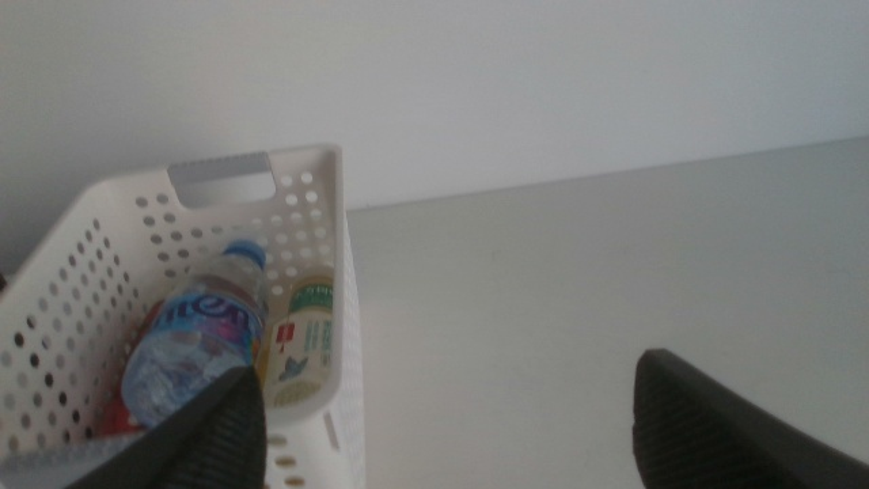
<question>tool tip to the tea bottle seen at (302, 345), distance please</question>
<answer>28.0 cm</answer>
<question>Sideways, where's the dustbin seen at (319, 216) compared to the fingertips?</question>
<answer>9.4 cm to the left</answer>
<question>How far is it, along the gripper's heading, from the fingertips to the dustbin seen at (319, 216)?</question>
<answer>35.8 cm</answer>
